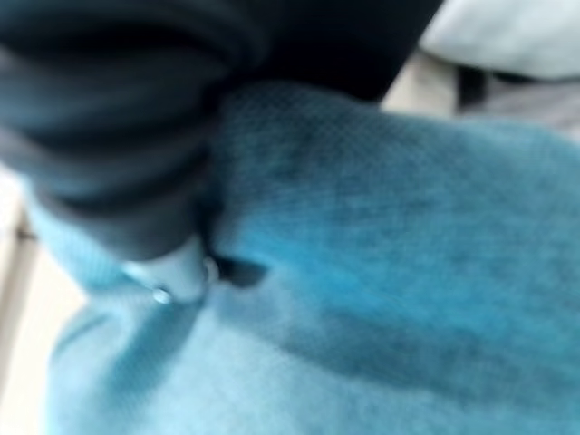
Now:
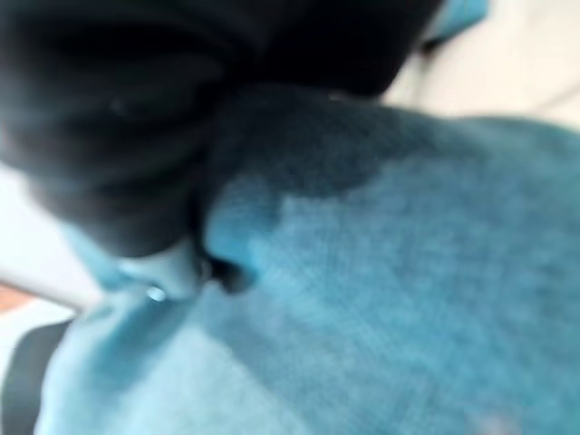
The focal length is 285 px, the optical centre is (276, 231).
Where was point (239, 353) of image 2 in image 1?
[265, 335]
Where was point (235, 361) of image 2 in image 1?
[262, 343]
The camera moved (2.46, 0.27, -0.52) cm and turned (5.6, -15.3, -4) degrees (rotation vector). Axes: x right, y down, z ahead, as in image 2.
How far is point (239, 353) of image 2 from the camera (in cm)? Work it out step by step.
In image 1: (265, 335)
Lens distortion: small
With the camera's turn undone = (265, 335) rotated by (-5.6, 15.3, 4) degrees = (335, 372)
Shift in x = 335 − 239 = 96 px
Pixels from centre = 335 − 276 = 59 px
Depth = (focal length × move right − pixels from centre × move ahead) ÷ shift = (285 × 2.46 − 59 × (-0.52)) ÷ 96 = (701.1 − (-30.68)) ÷ 96 = 731.78 ÷ 96 = 7.6 cm
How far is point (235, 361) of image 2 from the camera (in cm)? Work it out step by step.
In image 1: (262, 343)
Lens distortion: small
With the camera's turn undone = (262, 343) rotated by (-5.6, 15.3, 4) degrees = (331, 381)
Shift in x = 331 − 235 = 96 px
Pixels from centre = 331 − 276 = 55 px
Depth = (focal length × move right − pixels from centre × move ahead) ÷ shift = (285 × 2.46 − 55 × (-0.52)) ÷ 96 = (701.1 − (-28.6)) ÷ 96 = 729.7 ÷ 96 = 7.6 cm
